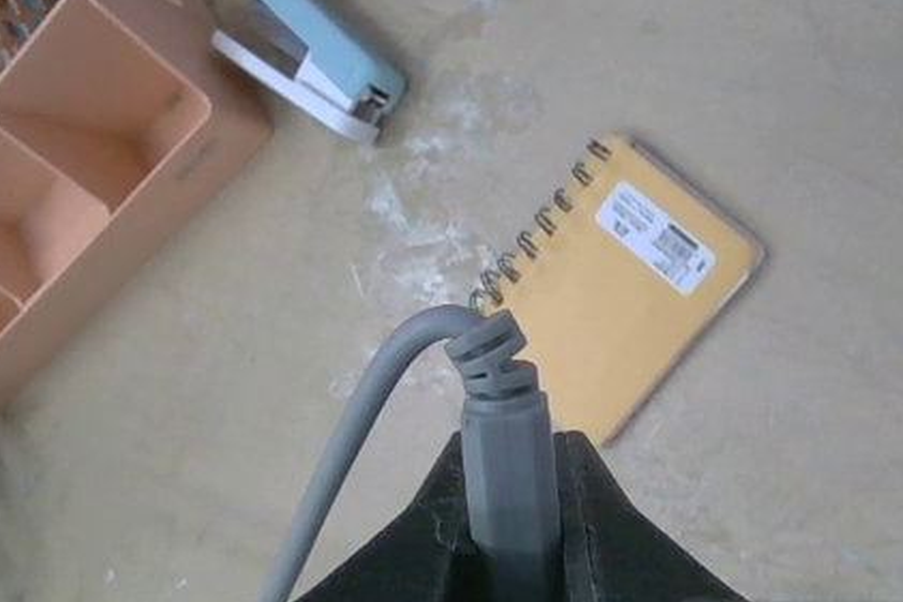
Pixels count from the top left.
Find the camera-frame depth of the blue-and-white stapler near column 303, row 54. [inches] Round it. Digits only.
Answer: 17
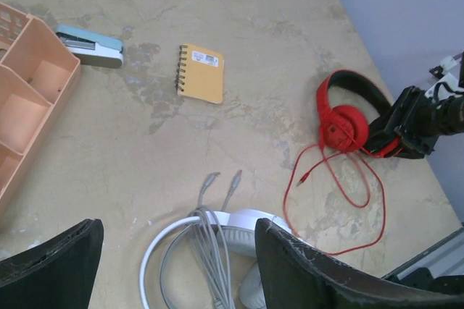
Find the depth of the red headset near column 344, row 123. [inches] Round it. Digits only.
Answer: 22
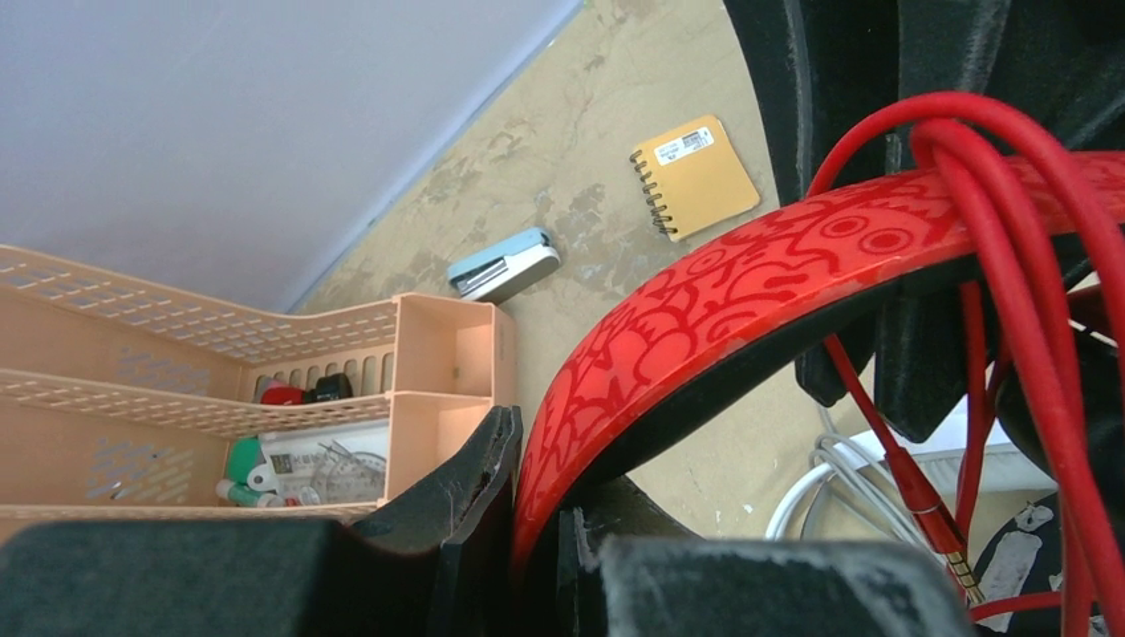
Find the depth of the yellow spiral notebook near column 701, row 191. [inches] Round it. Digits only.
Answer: 19
